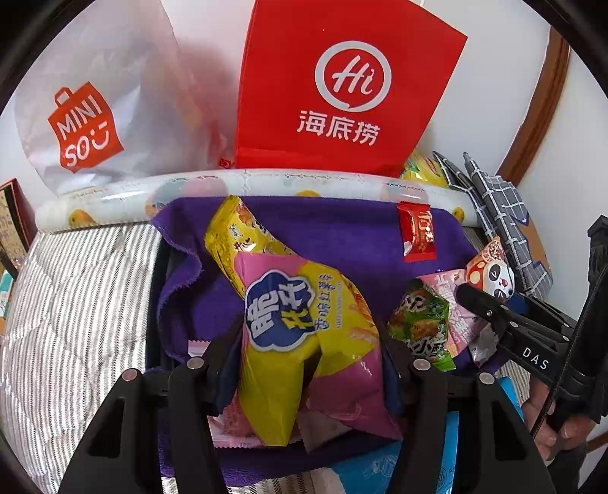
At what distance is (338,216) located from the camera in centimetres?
23.5

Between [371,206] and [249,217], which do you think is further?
[371,206]

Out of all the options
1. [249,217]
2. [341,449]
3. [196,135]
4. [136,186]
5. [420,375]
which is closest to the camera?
[420,375]

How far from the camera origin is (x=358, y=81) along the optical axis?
0.187m

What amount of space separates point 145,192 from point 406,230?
10.80 inches

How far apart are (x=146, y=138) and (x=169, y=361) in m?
0.191

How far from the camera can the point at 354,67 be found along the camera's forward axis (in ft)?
0.572

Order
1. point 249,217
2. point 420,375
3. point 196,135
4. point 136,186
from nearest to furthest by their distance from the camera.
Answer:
point 420,375 < point 249,217 < point 136,186 < point 196,135

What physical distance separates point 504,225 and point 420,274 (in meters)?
0.195

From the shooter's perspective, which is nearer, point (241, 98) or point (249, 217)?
point (249, 217)

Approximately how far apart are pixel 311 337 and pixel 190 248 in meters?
0.125

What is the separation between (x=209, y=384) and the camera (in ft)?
0.215

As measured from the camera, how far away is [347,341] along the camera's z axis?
0.085m

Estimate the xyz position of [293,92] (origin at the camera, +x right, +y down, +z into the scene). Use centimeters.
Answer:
(-1.5, -16.7, 19.2)

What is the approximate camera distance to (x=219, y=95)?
0.257 m

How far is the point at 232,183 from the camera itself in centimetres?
19.7

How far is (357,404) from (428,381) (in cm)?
3.2

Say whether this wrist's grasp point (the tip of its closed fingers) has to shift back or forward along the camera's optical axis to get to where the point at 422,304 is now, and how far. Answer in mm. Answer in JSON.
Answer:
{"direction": "forward", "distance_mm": 21}

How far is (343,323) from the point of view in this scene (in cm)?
9.0

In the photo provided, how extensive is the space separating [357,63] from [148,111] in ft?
0.670

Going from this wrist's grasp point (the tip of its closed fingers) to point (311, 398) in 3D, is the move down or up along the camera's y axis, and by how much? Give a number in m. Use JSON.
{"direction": "down", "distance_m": 0.022}

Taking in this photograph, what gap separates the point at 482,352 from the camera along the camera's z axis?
6.73 inches

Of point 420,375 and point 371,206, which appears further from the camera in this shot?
point 371,206

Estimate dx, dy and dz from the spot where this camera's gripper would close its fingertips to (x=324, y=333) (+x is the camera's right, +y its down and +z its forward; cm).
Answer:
(0.6, -0.7, -4.5)

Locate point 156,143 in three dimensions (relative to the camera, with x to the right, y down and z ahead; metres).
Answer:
(-0.145, -0.110, 0.168)

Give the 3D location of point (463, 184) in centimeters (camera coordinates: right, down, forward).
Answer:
(28.2, -13.6, 34.5)

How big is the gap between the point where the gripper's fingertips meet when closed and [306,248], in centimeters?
9.7
